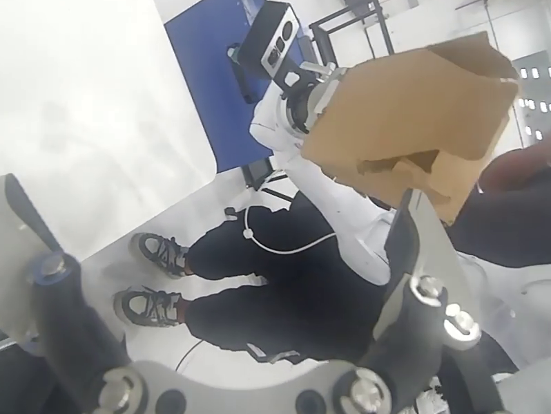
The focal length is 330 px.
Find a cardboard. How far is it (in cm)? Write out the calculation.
Location: (422, 117)
Edges: (371, 195), (463, 37)
Size in pixels = sqrt((463 - 371)^2 + (195 - 37)^2) = 183 px
Real size ≈ 9.3 cm
Depth = focal length * real size / size in pixels = 330 * 9.3 / 183 = 16.8 cm
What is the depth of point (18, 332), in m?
0.071
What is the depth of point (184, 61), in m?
0.818
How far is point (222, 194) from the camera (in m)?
2.037
